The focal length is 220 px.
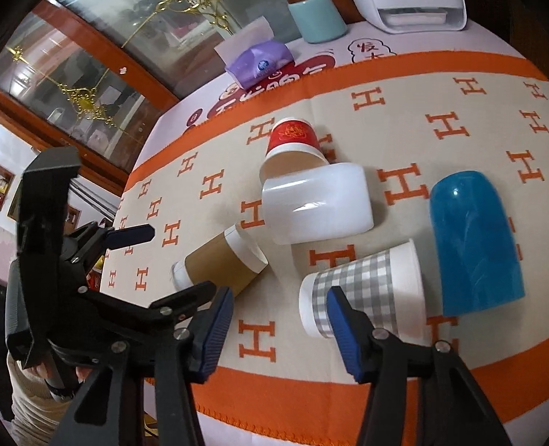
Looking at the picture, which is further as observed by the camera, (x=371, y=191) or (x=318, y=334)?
(x=371, y=191)

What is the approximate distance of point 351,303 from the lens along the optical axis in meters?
0.124

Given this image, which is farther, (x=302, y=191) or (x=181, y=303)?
(x=302, y=191)

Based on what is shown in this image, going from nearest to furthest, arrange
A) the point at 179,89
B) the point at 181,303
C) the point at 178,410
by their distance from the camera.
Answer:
the point at 178,410
the point at 181,303
the point at 179,89

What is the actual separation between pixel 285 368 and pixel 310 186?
0.555ft

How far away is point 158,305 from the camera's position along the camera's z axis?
0.121 m

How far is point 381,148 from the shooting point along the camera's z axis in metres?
0.219

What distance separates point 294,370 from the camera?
0.175 metres

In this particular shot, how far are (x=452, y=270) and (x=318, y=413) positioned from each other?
16.8cm

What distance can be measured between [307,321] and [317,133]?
228mm

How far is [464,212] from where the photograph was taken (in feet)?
0.361

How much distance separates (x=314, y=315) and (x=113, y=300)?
13.3cm

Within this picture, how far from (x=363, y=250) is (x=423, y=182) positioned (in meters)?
0.094

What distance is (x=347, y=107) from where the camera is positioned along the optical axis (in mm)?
266

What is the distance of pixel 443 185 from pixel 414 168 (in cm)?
6.9

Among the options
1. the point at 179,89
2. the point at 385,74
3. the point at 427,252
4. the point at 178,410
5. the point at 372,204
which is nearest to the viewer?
the point at 178,410

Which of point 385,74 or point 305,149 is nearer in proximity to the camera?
point 305,149

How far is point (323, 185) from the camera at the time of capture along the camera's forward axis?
17.3 cm

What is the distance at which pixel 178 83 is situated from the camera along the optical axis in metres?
0.616

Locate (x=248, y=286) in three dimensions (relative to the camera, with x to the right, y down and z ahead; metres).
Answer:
(-0.029, 0.069, 0.236)

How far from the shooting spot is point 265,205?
0.192 meters

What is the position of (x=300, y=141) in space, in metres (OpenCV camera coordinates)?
(0.024, -0.077, 0.200)

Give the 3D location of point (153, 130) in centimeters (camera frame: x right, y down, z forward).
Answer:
(-44.4, -34.5, 68.3)
